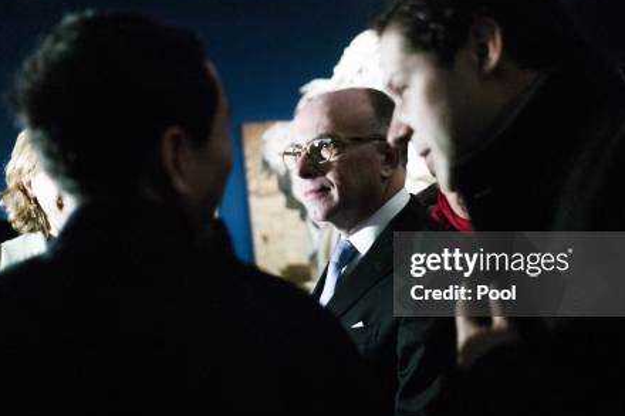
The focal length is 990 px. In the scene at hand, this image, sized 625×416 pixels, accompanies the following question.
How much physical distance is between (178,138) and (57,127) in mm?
130

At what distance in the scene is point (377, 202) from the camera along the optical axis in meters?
2.13

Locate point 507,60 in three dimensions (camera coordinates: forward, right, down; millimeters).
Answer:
(1370, 272, -205)

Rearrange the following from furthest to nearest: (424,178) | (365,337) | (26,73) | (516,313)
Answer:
(424,178), (365,337), (516,313), (26,73)

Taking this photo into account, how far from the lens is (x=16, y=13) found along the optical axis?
556 cm

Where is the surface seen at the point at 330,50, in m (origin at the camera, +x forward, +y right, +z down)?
(5.81, 0.10, -0.93)

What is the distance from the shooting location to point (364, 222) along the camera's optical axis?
213cm

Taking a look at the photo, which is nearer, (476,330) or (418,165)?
(476,330)

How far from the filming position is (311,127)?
2.21 meters

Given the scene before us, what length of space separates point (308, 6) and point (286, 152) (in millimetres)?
3724

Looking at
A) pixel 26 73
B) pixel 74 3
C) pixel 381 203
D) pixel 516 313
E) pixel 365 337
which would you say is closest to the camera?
pixel 26 73

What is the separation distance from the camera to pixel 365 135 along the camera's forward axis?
85.8 inches

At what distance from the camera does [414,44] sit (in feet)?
4.68

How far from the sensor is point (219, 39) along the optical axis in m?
5.74

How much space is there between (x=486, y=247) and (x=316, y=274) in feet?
13.6

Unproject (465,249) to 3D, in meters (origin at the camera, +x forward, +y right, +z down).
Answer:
(1.62, 0.25, 0.07)

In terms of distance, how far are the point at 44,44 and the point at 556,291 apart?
72cm

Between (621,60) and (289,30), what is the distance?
1.90m

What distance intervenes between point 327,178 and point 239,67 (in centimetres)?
373

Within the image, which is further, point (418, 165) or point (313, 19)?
point (313, 19)

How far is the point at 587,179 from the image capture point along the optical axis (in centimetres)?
124

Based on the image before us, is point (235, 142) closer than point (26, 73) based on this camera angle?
No

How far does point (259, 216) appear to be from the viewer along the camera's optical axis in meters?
5.67
